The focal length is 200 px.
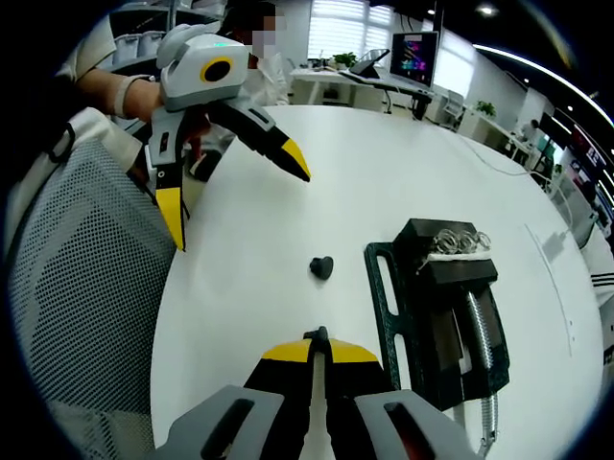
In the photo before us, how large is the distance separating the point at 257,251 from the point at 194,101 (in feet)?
0.501

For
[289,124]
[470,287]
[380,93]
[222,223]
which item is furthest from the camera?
[380,93]

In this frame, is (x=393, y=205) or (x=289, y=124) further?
(x=289, y=124)

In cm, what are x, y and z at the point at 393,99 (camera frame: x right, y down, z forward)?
(146.8, -275.8, 294.3)

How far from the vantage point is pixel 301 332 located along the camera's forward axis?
0.445 ft

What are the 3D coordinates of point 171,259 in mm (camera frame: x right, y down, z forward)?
(-156, 16, 178)

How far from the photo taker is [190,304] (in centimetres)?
13.9

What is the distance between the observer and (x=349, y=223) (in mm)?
202

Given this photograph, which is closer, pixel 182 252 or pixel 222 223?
pixel 182 252

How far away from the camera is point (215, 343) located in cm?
12.3

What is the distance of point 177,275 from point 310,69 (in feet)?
8.950

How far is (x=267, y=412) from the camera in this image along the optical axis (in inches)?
1.76

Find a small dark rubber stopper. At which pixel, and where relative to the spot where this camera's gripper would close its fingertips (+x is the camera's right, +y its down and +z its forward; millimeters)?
(317, 332), offset (-4, -2, 4)

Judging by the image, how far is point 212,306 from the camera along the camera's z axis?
0.460ft

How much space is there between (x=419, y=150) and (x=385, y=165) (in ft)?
0.450

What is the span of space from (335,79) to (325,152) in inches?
70.66

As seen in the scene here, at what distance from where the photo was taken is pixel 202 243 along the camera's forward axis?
175 millimetres

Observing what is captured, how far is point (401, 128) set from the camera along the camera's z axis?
41.7 centimetres
